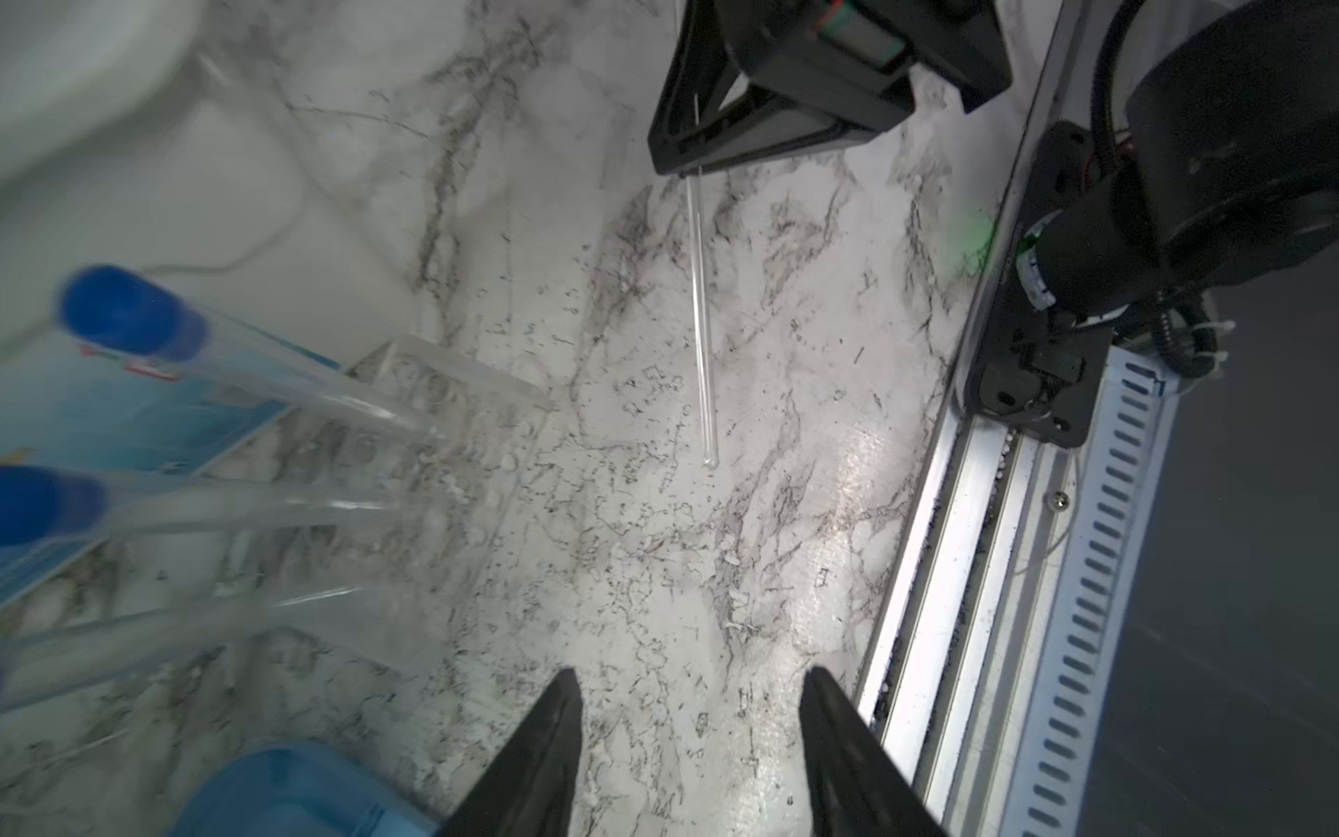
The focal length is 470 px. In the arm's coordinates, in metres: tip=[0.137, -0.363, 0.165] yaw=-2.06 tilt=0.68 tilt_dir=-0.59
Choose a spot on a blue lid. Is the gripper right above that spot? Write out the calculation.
Blue lid: pixel (132, 329)
Where the gripper would land: (660, 598)
Offset right in the picture: about -0.115 m
Offset up in the picture: about 0.071 m
Picture right, in the arm's axes = (cos(yaw), sin(yaw)) = (cos(-2.06), sin(-2.06)) = (-0.470, -0.883)
Picture up, in the arm's axes = (-sin(yaw), cos(yaw)) = (0.883, -0.470)
Move = offset right * picture right + offset up * picture up = -0.115 * (-0.470, -0.883) + 0.071 * (0.883, -0.470) = (0.117, 0.068) m
Goal = tip + move = (0.137, -0.363) + (0.117, 0.068) = (0.254, -0.295) m
Length of the move = sqrt(0.117^2 + 0.068^2) = 0.135 m
Lined up (within 0.02 m)? 0.135 >= 0.02, so no
